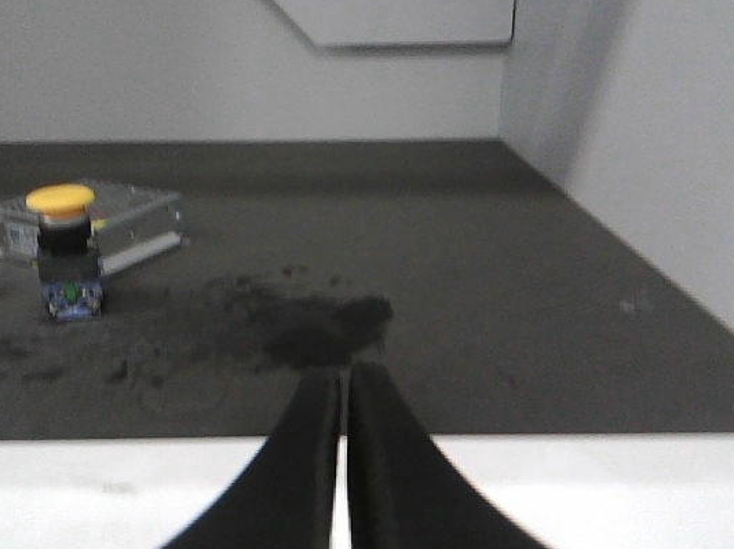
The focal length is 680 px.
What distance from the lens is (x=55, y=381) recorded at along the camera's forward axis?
1.167 feet

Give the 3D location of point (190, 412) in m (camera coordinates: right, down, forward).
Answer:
(-0.085, 0.067, 0.331)

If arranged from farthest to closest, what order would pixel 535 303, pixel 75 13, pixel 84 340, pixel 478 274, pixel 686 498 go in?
pixel 75 13, pixel 478 274, pixel 535 303, pixel 84 340, pixel 686 498

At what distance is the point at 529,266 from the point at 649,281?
0.081 m

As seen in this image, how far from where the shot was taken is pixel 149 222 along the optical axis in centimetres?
51.8

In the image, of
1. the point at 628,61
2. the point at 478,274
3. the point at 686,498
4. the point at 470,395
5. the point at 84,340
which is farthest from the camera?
the point at 628,61

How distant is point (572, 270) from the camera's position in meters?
0.505

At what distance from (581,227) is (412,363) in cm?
28.5

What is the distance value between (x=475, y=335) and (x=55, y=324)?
0.840 ft

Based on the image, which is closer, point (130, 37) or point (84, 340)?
point (84, 340)

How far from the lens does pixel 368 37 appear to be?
2.964ft

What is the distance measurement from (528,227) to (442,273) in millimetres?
134

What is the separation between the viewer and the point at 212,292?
464 mm

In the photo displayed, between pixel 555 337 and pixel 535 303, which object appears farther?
pixel 535 303

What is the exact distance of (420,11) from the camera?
89.2cm

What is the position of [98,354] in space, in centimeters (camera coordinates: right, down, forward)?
(-15.1, 4.5, 38.2)

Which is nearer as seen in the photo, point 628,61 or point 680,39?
point 680,39

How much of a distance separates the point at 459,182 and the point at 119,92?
51.2 cm

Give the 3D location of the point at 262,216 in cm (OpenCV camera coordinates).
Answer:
(-9.7, -5.4, 62.5)

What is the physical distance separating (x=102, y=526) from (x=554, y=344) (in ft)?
0.851

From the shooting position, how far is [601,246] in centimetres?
55.2

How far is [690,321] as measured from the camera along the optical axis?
430 millimetres

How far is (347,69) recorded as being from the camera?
36.89 inches
